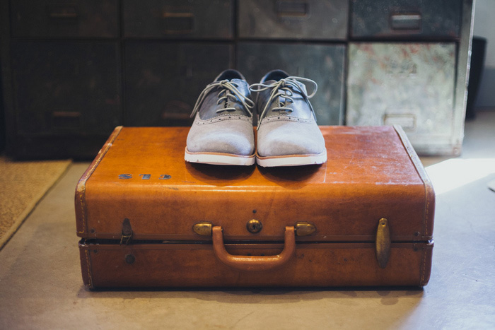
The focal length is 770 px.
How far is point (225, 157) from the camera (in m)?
1.161
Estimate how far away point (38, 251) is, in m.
1.308
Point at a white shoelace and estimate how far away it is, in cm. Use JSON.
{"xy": [284, 93], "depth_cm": 126.6}
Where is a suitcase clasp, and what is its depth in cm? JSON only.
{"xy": [382, 242], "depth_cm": 113.6}
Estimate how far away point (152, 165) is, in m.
1.217
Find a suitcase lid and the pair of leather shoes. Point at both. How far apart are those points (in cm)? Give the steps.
Suitcase lid: pixel (256, 194), depth ≈ 113.4 cm
Pair of leather shoes: pixel (271, 114), depth ≈ 124.7 cm
Difference in the image plane ≈ 12.8 cm
Depth difference = 124.7 − 113.4 = 11.3 cm
Total distance = √(difference in the image plane² + depth difference²) = √(12.8² + 11.3²) = 17.1 cm
